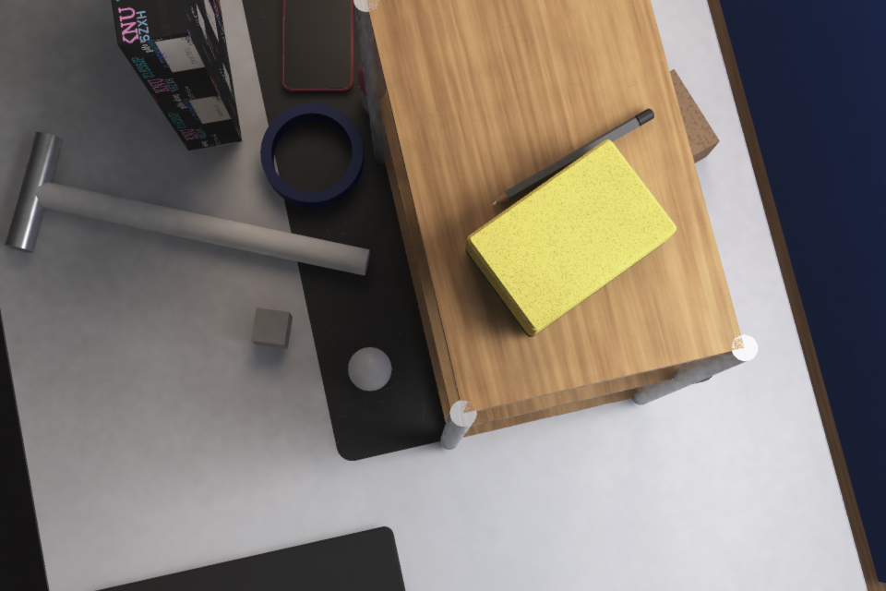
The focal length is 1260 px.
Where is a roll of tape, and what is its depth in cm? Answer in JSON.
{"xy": [296, 118], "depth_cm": 119.0}
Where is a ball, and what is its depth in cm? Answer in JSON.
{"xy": [369, 368], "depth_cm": 113.1}
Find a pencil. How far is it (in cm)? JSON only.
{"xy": [574, 156], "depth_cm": 80.7}
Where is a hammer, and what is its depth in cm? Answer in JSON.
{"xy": [156, 218], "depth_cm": 116.4}
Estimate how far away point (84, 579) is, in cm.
113.7
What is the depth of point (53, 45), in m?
1.216
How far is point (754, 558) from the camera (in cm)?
115.1
